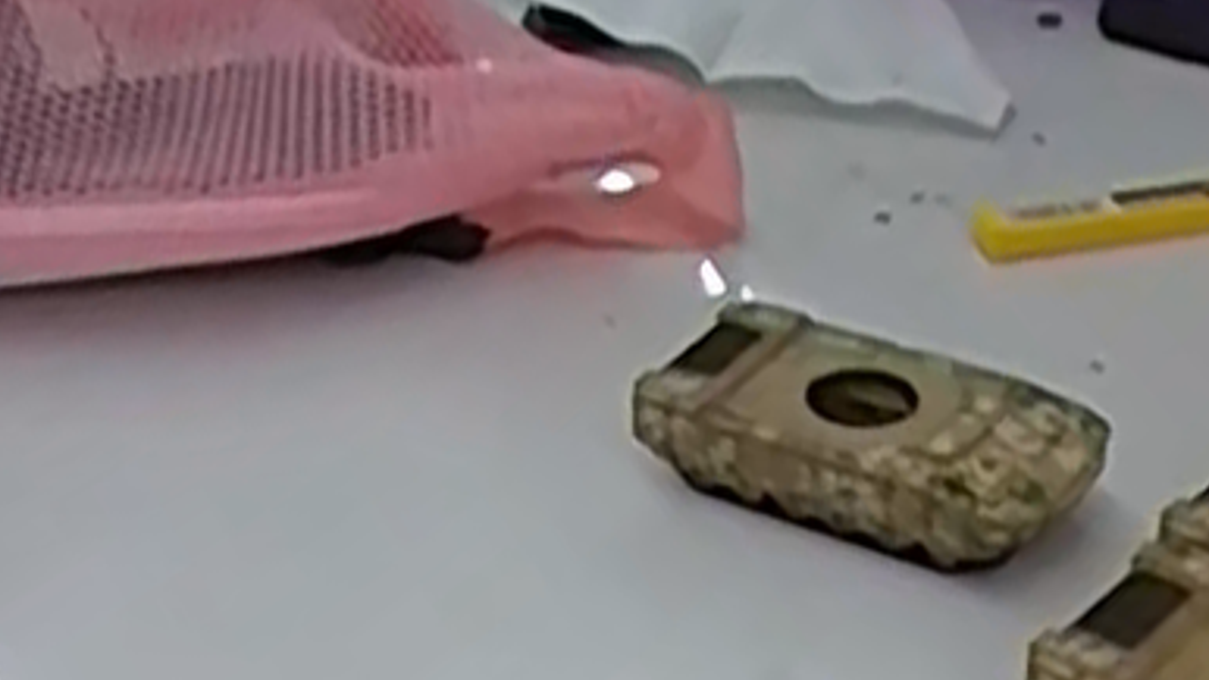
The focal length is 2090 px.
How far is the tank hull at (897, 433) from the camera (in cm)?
46.4
